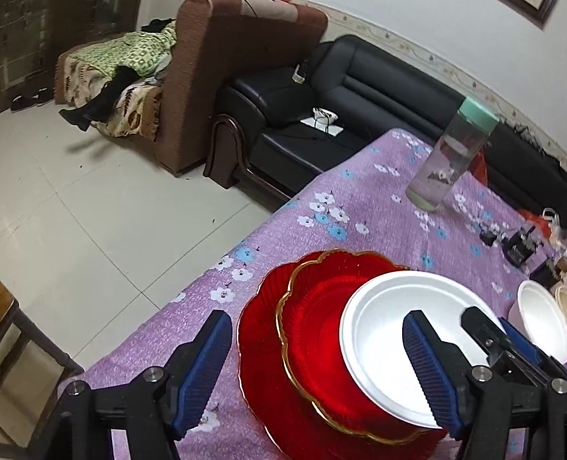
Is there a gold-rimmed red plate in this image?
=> yep
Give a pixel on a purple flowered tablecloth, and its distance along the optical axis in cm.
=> (357,197), 40.7 cm
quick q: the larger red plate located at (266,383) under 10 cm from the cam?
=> nope
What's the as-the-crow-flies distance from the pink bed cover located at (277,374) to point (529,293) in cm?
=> pink bed cover not found
